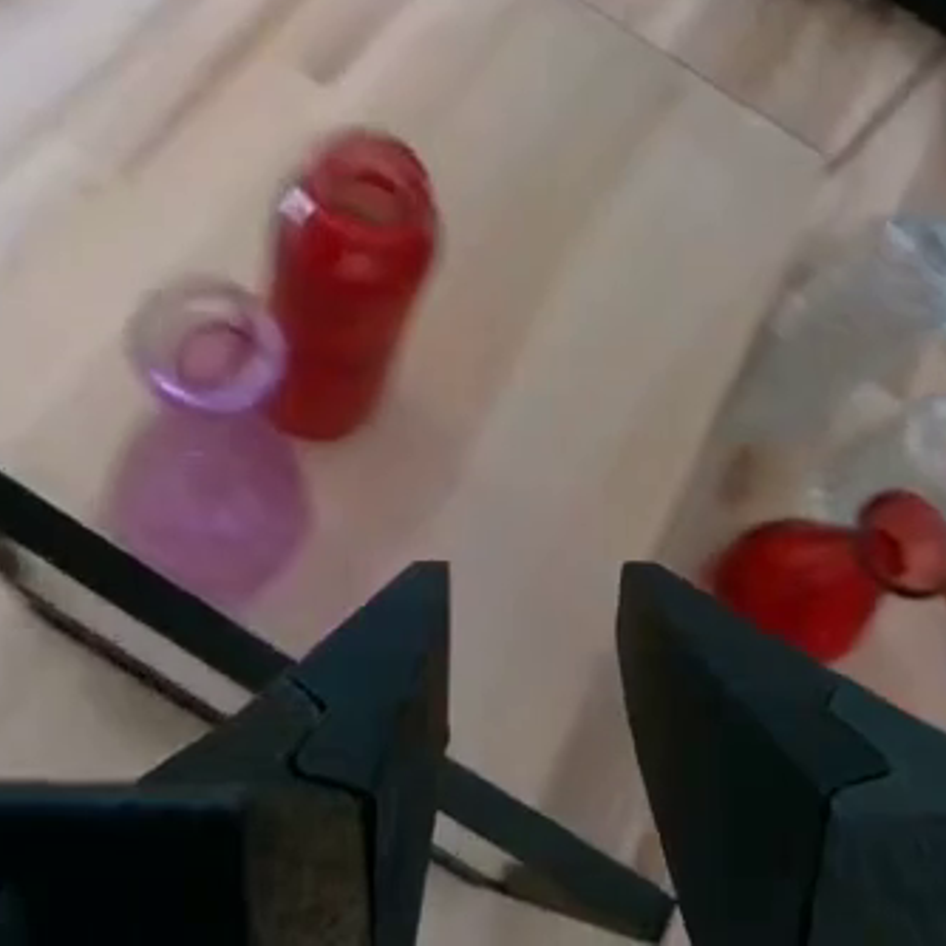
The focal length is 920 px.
Query: Suppose this photo were printed on window glass so it reads correctly from indoors. Seen from outdoors, is the pink vase at (208, 494) to the left or right of the red vase at (805, 576)?
Result: Right.
Query: If objects are stored in an array ordered by image column, with index 0 at the left, which gets index 0: the red vase at (805, 576) or the pink vase at (208, 494)?
Result: The pink vase.
